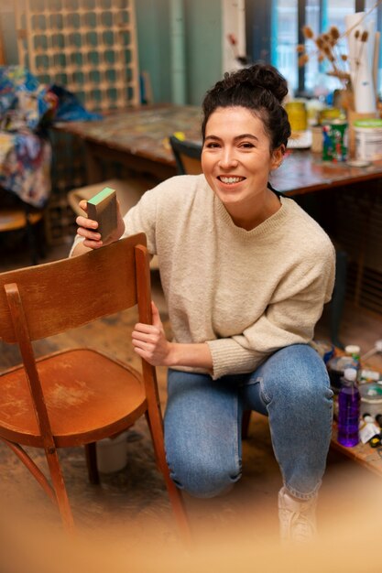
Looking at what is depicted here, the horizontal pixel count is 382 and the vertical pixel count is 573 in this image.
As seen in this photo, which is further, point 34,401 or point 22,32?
point 22,32

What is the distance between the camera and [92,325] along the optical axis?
106 inches

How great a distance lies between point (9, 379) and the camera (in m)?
1.42

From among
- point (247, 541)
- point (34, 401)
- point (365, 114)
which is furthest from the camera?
point (365, 114)

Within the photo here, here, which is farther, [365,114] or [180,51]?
[180,51]

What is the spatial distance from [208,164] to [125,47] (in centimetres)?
260

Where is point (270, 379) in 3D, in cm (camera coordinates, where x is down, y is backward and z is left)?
(18, -127, -16)

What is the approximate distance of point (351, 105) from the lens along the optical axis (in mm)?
2330

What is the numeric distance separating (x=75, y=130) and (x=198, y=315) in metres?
1.98

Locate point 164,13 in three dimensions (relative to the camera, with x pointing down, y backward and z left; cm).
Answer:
(-156, -369, 15)

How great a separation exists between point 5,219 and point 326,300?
209 cm

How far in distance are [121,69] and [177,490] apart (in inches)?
108

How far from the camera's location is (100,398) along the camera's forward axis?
137 cm

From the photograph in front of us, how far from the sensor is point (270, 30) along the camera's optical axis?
328 centimetres

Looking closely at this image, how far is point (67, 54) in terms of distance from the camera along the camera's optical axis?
338cm

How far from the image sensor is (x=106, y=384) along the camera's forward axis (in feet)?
4.65

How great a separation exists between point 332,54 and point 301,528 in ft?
6.03

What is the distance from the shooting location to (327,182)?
203 cm

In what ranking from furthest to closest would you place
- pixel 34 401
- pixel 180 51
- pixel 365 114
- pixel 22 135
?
pixel 180 51 → pixel 22 135 → pixel 365 114 → pixel 34 401

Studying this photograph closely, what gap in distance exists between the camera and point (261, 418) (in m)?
2.01

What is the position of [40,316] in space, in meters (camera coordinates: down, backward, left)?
(0.05, -1.09, 0.25)

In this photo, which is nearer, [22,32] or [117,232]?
[117,232]

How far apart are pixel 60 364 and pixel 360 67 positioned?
5.05 feet
